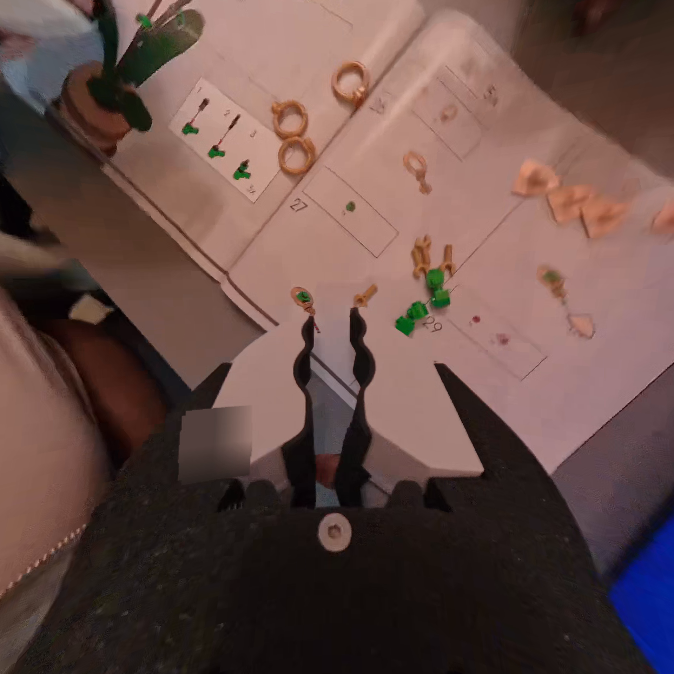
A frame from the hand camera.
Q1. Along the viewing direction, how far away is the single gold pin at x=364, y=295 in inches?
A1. 5.9 inches

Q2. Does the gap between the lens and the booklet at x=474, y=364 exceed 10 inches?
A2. No

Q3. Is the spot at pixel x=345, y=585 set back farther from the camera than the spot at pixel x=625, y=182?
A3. No

